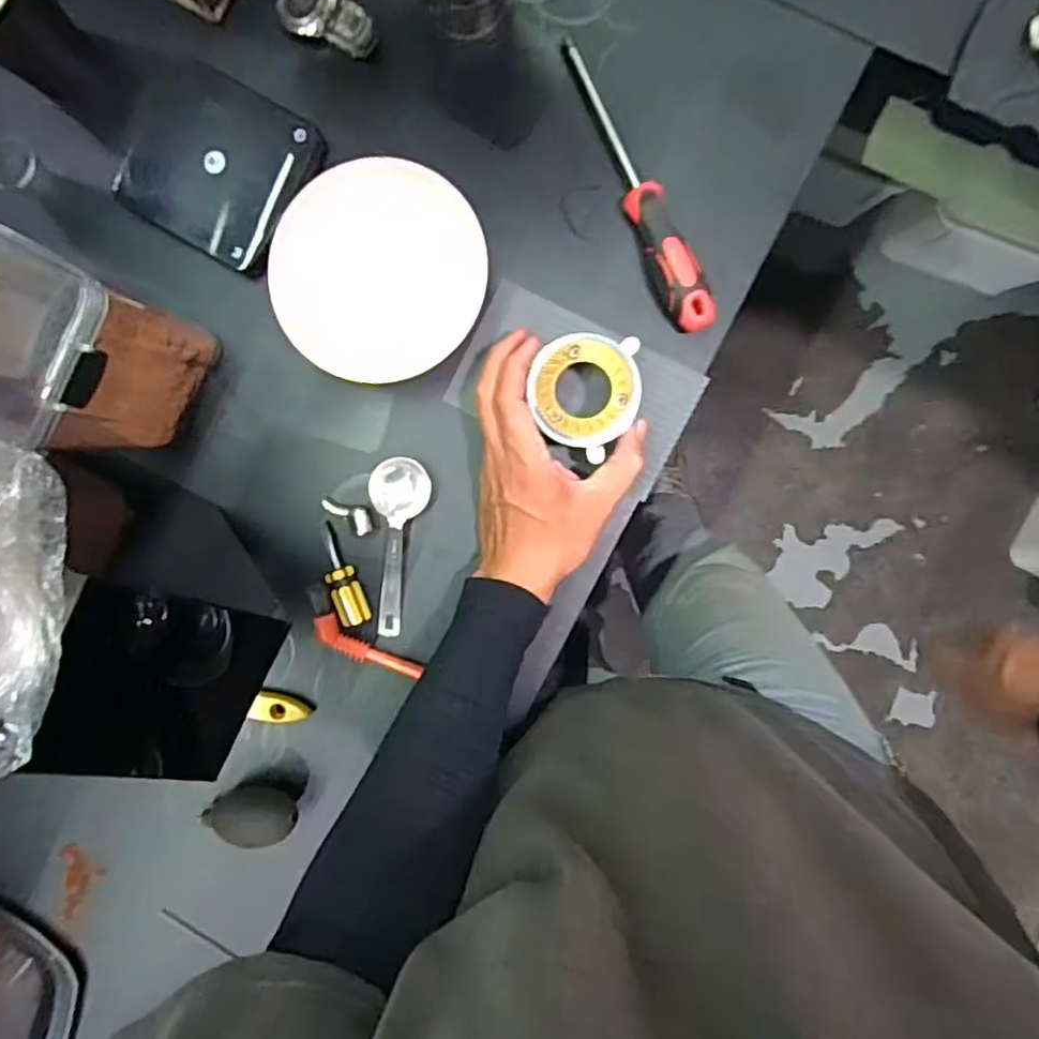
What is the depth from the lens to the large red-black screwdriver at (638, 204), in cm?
45.4
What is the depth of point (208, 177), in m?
0.478
